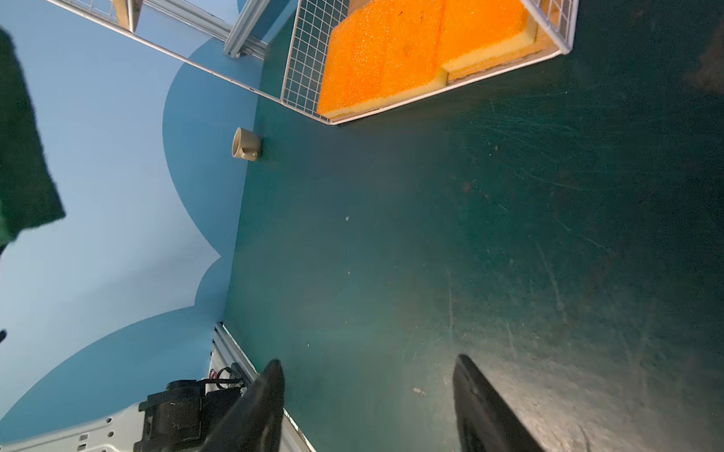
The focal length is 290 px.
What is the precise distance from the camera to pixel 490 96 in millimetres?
227

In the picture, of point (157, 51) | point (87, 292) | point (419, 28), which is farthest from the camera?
point (157, 51)

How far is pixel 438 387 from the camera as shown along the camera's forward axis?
0.237m

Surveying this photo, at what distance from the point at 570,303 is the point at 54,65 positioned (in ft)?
3.057

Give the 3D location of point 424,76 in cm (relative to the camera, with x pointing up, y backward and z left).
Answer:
(12.0, -24.0, -5.4)

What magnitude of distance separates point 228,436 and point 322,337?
318mm

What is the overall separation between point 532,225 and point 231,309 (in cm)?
68.8

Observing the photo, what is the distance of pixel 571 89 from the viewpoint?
18.2cm

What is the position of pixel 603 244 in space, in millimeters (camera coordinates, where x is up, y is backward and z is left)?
(-9, -164, -136)

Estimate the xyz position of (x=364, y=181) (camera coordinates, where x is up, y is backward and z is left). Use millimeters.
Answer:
(52, -346, -3)

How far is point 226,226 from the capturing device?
78.5 cm

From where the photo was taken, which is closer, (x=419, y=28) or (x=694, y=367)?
(x=694, y=367)

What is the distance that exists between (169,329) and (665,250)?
88.0 cm

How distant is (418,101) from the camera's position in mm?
290

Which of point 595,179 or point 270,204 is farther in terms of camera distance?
point 270,204

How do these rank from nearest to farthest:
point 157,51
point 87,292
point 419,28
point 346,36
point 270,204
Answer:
point 419,28 → point 346,36 → point 270,204 → point 87,292 → point 157,51

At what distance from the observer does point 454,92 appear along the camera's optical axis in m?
0.255

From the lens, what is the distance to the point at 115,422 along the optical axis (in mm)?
417

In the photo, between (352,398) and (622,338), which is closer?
(622,338)

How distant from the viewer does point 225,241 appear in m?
0.788

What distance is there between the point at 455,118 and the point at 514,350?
0.577 ft

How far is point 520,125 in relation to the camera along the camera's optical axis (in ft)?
0.677

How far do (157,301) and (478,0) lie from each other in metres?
0.832
